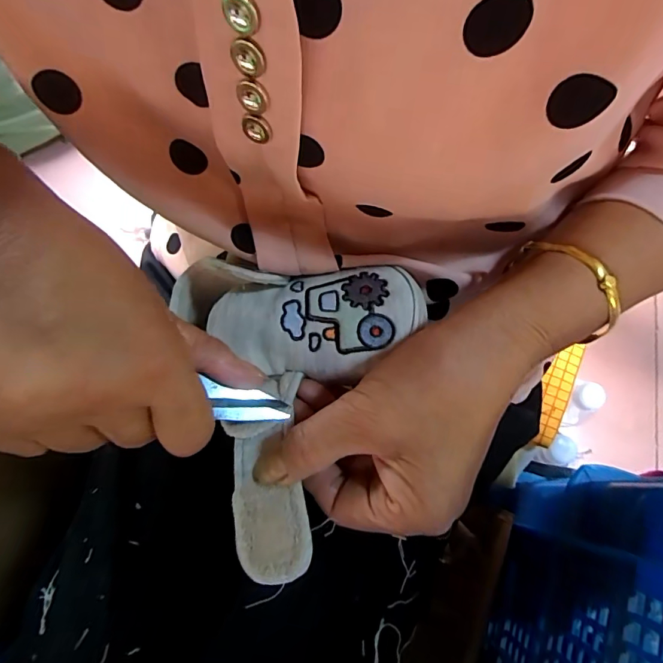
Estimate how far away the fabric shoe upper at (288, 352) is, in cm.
23.1
